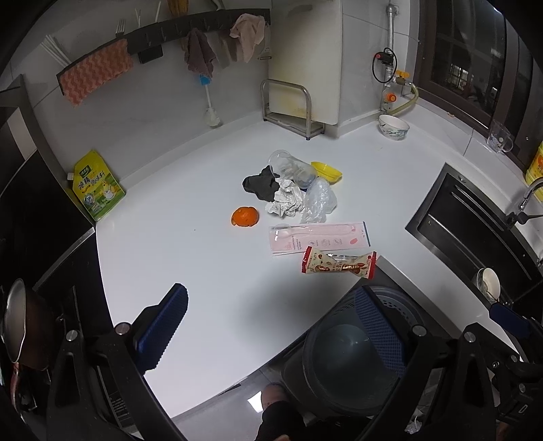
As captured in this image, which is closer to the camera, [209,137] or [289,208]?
[289,208]

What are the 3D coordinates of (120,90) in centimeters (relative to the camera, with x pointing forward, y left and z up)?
(32.8, 37.8, 34.4)

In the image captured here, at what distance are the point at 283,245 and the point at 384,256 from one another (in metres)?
0.188

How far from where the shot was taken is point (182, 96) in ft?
1.513

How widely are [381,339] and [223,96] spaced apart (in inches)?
26.84

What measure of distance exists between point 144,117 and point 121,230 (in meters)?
0.306

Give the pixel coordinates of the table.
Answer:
(203, 257)

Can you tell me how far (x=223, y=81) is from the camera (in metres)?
0.502

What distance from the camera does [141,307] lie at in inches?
11.94

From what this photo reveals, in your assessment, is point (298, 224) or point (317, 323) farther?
point (298, 224)

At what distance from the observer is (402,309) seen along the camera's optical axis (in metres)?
0.357

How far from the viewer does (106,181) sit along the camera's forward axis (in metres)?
0.436

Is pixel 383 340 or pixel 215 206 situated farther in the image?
pixel 215 206

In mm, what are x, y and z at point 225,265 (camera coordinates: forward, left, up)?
(351, 79, -65)

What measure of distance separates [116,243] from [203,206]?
23.9cm

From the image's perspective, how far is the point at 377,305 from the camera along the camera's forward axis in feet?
0.281

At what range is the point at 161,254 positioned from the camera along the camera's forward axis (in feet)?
1.213

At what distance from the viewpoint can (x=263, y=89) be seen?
586 millimetres
